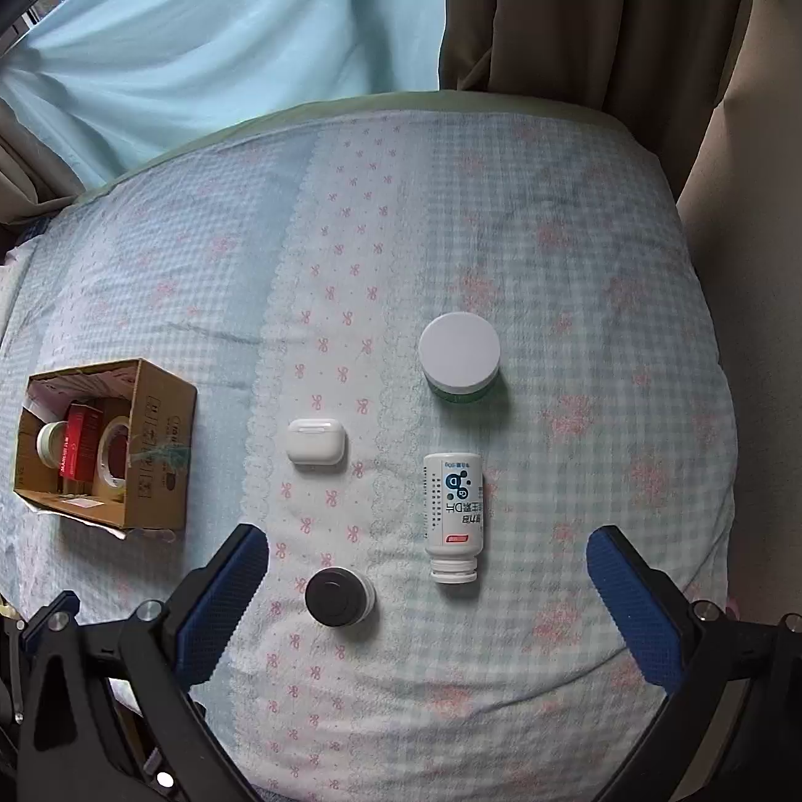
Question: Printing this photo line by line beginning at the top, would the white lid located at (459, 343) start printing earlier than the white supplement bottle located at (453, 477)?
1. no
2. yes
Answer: 2

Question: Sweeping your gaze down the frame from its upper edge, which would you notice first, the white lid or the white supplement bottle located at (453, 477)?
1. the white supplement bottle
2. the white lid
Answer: 2

